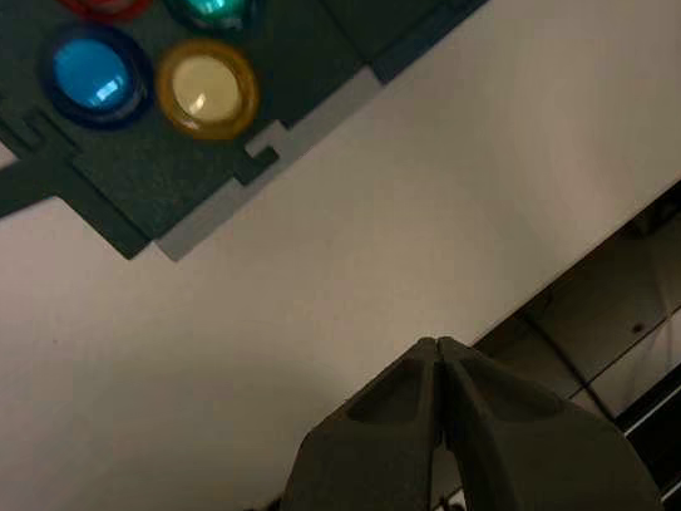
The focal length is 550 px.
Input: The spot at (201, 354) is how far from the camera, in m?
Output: 0.306 m.
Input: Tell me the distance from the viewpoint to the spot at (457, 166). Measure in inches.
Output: 11.9 in.
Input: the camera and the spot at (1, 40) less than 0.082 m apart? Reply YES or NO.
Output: NO.
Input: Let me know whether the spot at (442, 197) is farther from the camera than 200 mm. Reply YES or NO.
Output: YES.
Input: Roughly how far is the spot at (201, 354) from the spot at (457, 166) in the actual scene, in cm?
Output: 17.6 cm.
